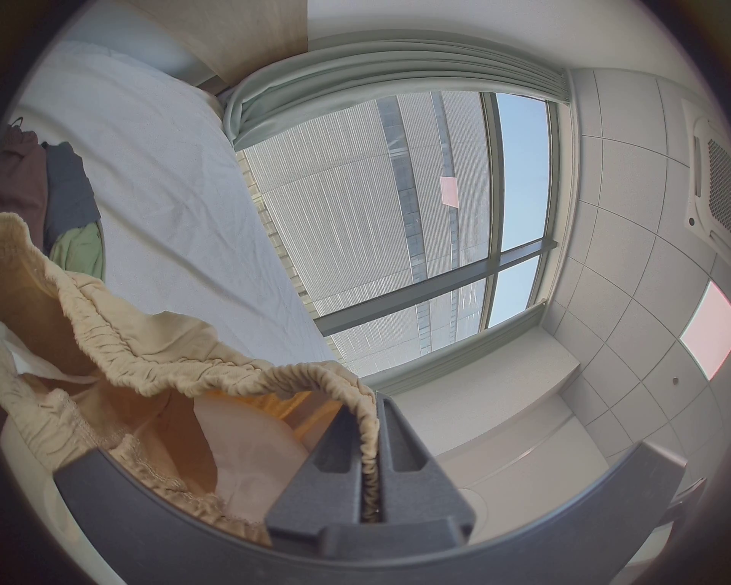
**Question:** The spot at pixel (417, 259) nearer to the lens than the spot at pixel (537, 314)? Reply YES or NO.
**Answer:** YES

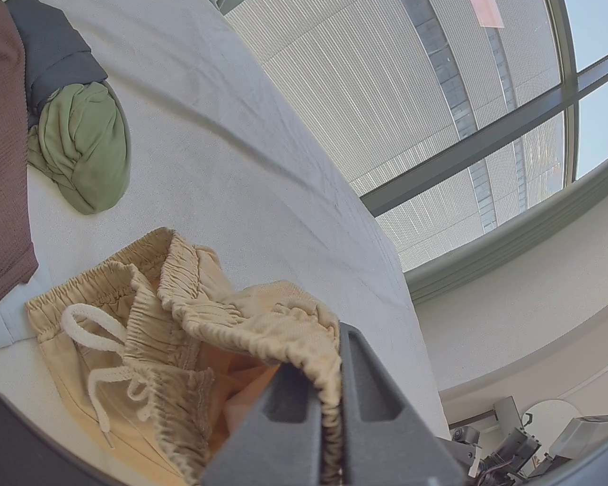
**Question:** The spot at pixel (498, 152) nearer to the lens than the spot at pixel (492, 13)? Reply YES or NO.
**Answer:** NO

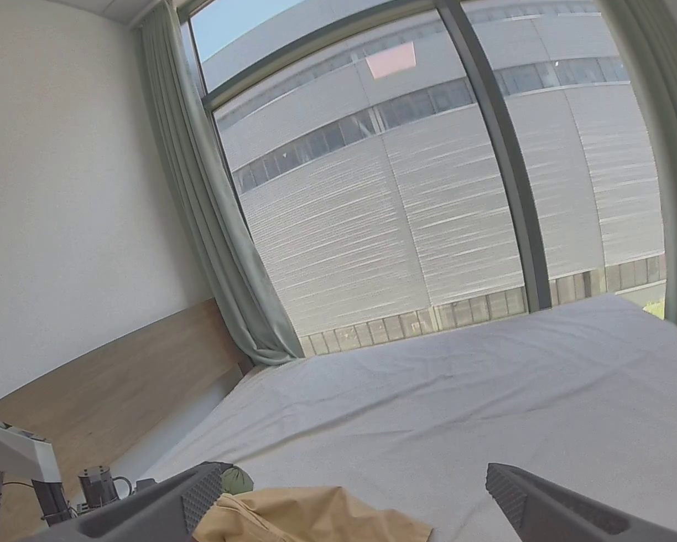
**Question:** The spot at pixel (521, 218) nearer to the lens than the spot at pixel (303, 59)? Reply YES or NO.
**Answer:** YES

